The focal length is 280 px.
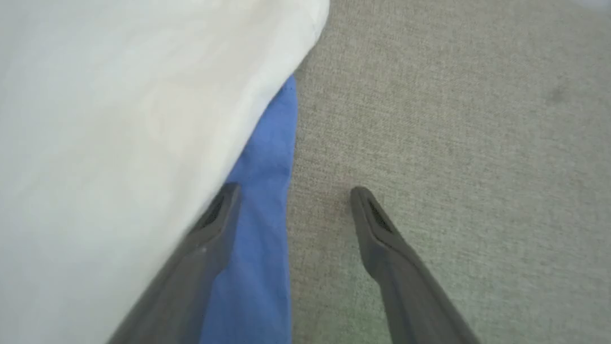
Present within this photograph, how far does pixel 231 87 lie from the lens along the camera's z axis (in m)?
0.103

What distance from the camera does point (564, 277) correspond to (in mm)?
119

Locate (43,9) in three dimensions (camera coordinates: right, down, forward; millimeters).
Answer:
(-111, -69, 103)

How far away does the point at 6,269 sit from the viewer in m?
0.084

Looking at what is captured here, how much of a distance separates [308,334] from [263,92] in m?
0.089

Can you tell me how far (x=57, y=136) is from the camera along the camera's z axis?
0.097 meters

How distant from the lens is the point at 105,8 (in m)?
0.107

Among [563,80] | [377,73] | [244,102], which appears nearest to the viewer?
[244,102]

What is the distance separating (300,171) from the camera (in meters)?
0.107

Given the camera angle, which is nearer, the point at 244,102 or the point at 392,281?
the point at 392,281

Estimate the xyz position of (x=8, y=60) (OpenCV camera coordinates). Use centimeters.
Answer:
(-12.0, -4.5, 9.6)

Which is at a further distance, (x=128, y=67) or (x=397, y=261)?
(x=128, y=67)

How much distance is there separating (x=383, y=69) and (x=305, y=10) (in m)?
0.042

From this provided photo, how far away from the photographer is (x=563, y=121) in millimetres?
138

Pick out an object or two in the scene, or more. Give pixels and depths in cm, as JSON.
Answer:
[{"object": "blue strip", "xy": [262, 201], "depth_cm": 10.4}]

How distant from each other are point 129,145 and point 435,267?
0.124 metres

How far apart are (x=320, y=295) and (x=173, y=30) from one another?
0.120 meters

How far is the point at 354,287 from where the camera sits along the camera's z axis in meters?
0.101
